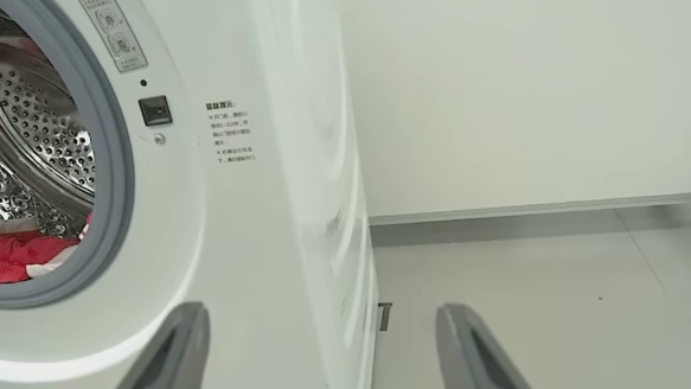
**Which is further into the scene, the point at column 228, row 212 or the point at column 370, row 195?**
the point at column 370, row 195

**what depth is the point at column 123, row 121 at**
around 42.5 cm

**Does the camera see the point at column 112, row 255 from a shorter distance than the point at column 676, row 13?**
yes

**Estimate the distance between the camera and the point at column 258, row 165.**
around 41.1 cm

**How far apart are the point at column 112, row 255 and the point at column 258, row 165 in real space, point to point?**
around 15.9 cm

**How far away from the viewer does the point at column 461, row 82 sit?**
around 97.0 cm

